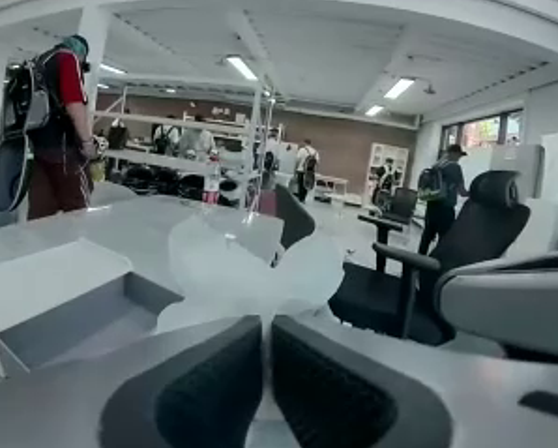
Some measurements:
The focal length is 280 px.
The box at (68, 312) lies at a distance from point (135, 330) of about 0.11 m.
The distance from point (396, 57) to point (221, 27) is 2.35 m.
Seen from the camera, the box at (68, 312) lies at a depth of 0.32 m.
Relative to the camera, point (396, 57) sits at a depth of 3.18 m.
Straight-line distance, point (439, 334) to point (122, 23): 4.64 m.
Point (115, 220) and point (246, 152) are 1.70 m apart.
